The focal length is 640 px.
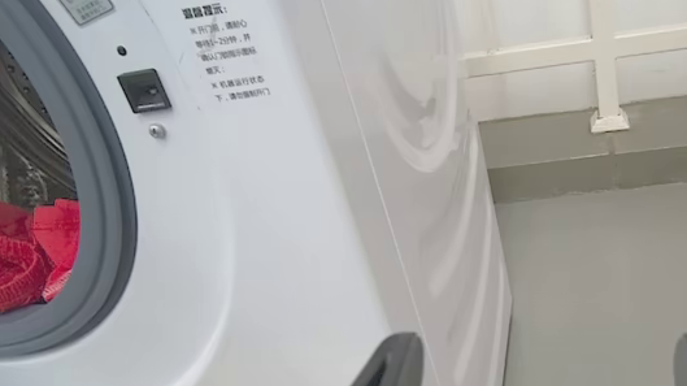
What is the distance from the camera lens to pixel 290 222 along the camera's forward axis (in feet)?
1.256

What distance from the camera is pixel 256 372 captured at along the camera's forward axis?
0.449 m

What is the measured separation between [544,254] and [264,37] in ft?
2.355

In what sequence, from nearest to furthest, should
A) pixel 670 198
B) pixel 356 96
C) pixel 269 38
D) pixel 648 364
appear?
pixel 269 38
pixel 356 96
pixel 648 364
pixel 670 198

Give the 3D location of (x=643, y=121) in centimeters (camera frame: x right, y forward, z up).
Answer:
(54.1, 109.3, 13.8)

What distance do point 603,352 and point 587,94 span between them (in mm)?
570

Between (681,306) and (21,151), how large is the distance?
776 millimetres

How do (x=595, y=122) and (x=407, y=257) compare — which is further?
(x=595, y=122)

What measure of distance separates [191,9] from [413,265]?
215mm

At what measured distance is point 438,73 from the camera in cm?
58.6

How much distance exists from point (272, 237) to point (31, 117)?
1.623ft

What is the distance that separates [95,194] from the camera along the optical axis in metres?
0.433

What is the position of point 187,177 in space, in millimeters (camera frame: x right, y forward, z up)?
(-87, 411, 8)

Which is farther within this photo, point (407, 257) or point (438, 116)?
point (438, 116)

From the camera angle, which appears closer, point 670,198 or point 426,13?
point 426,13

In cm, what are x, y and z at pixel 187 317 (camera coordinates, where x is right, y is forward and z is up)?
(-10.1, 46.6, -8.5)

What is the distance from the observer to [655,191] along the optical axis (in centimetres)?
99.6

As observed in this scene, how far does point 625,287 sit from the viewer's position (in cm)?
80.2

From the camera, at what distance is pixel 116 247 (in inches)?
17.79

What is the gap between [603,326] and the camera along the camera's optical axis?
752mm

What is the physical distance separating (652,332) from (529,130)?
517 mm

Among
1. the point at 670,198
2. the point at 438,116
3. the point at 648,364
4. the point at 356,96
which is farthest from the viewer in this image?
the point at 670,198

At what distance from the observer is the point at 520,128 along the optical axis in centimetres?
116.1
